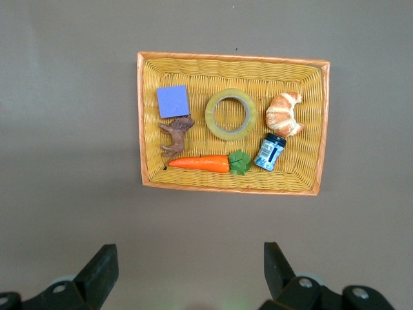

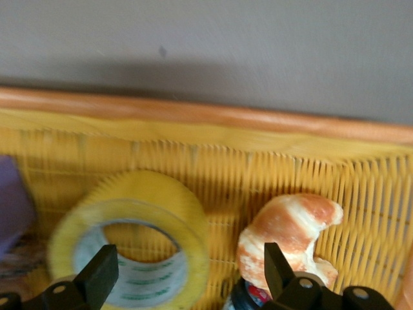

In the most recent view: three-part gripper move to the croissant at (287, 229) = 6.9cm right, then 0.4cm up, then 1.7cm forward
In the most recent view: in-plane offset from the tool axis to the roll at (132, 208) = 3.9cm left, then 2.5cm up
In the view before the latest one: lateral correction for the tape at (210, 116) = right
